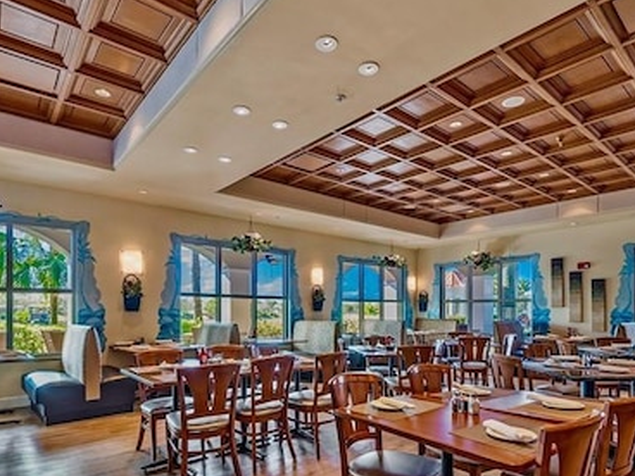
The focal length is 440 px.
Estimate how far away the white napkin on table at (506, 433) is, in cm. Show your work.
Opposite edges: (482, 425), (536, 441)
Real span ≈ 25.4 cm
Span in the image = √((536 - 482)² + (441 - 425)²) = 56 px
Distance = focal length · real span / span in the image = 440 · 25.4 / 56 = 199.6 cm
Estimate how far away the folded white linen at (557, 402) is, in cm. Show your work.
Opposite edges: (529, 397), (585, 407)
Real span ≈ 33.3 cm
Span in the image = √((585 - 529)² + (407 - 397)²) = 57 px
Distance = focal length · real span / span in the image = 440 · 33.3 / 57 = 257.1 cm
